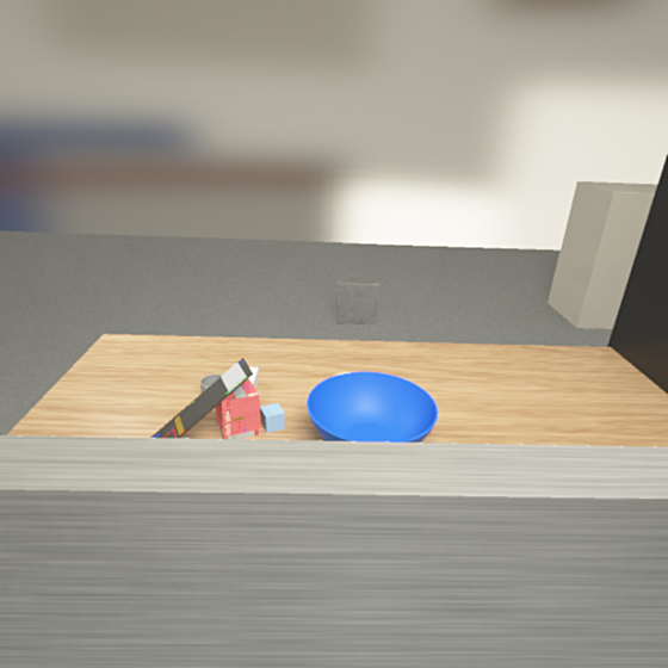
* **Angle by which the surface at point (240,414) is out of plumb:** 0°
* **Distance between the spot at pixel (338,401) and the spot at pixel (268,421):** 11.3 centimetres
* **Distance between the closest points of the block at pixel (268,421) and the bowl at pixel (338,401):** 4.6 centimetres
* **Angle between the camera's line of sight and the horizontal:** 25°
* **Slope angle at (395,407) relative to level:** 49°
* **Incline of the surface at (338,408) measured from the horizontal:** 47°
